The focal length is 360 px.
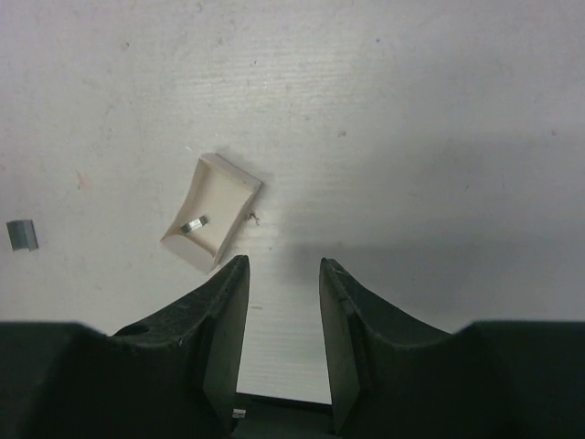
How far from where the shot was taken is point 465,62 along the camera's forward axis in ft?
0.484

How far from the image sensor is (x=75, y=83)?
0.615 ft

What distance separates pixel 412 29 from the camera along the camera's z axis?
0.149 meters

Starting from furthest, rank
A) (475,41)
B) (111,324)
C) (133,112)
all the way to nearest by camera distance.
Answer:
(111,324), (133,112), (475,41)

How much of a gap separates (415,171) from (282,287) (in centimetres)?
8.7

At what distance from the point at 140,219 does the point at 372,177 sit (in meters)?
0.126

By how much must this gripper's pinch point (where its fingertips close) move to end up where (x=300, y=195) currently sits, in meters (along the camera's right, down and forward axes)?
(0.008, -0.030, 0.026)

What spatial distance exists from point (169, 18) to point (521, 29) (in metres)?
0.153

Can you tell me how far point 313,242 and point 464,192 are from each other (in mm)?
73

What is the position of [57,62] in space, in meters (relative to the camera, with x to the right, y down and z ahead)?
(-0.123, -0.082, 0.187)

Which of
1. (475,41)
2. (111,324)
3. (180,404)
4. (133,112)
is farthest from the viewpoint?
(111,324)

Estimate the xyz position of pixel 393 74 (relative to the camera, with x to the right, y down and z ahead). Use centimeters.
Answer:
(4.4, -6.2, 15.4)

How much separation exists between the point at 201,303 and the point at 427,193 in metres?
0.115

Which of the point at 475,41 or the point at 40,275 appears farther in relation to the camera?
the point at 40,275

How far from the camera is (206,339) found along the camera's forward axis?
0.238ft

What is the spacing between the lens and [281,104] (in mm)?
167

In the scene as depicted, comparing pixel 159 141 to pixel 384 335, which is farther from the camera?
pixel 159 141

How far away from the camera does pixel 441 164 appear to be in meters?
0.158

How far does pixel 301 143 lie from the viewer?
169 millimetres

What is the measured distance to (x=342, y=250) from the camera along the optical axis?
0.580 ft

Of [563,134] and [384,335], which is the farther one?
[563,134]

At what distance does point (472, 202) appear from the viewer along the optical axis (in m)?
0.159

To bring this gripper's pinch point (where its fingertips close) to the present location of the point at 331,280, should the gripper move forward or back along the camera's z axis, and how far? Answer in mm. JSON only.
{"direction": "back", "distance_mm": 38}

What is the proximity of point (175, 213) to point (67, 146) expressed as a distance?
2.86 inches

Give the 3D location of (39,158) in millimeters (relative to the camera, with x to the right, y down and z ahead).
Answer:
(-143, -34, 203)

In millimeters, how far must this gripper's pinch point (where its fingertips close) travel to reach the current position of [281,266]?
37

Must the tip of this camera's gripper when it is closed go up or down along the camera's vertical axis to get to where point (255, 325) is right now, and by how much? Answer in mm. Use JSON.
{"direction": "down", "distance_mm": 40}
